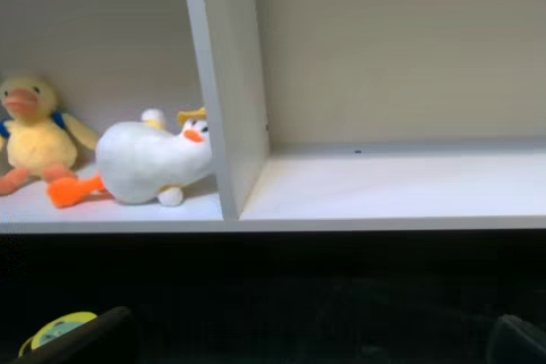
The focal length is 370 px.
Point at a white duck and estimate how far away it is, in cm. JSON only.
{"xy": [153, 161], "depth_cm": 32.1}
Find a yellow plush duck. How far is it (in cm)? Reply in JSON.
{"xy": [33, 135], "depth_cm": 39.7}
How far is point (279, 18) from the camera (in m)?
0.406
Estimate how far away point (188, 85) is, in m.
0.429
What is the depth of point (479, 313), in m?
0.317
